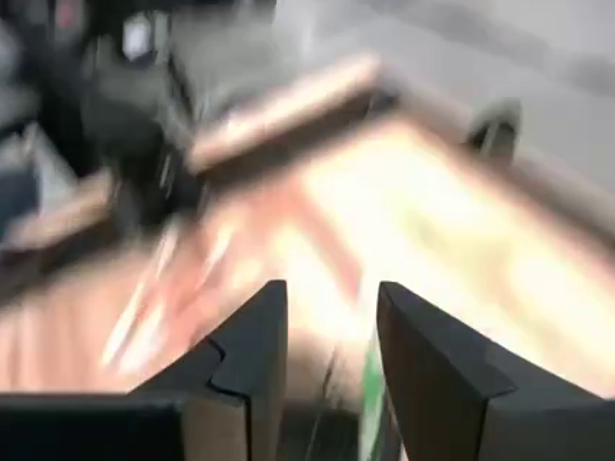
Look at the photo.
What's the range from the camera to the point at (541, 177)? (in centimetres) Along the camera's viewing axis, the point at (541, 177) is 52.1 centimetres out.
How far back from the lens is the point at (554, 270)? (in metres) The depth of the point at (554, 270) is 0.454 metres.
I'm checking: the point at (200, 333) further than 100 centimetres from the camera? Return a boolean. false
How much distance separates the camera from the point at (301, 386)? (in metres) The camera is separated from the point at (301, 386) by 0.426 metres.
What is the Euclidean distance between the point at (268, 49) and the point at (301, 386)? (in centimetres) The distance of the point at (268, 49) from the point at (301, 386) is about 292.3 centimetres.
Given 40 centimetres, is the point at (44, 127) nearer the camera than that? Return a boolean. false
